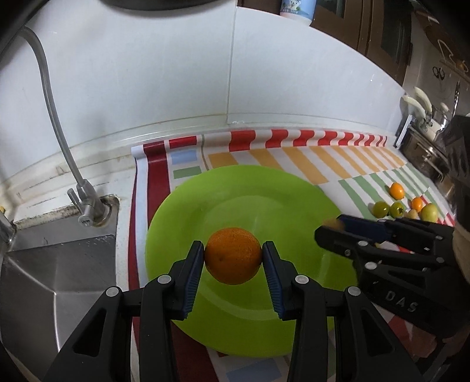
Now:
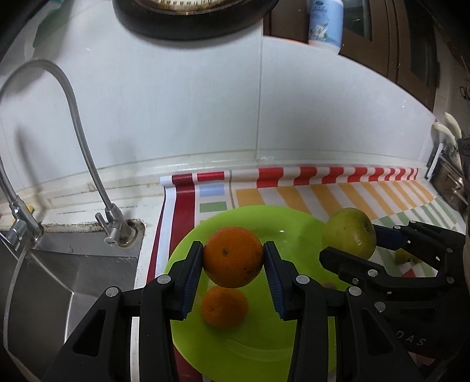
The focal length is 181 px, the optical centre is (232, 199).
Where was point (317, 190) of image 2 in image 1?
[289, 152]
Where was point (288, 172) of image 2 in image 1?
[260, 134]
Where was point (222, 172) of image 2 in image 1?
[194, 137]
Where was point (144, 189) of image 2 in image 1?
[115, 163]
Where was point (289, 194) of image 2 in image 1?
[262, 156]
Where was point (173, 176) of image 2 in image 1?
[145, 145]
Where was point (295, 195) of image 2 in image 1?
[269, 157]
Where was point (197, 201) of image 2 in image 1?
[170, 168]
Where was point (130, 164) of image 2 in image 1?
[99, 140]
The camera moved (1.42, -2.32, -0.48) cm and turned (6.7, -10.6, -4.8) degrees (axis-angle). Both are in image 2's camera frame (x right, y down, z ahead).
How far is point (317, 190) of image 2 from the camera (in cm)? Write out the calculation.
Match in image 1: (289, 152)
Lens distortion: too large to triangulate
Estimated depth ≈ 30.6 cm
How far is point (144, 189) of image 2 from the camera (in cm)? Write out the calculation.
Match in image 1: (115, 163)
Lens distortion: too large to triangulate
Estimated depth ≈ 28.3 cm
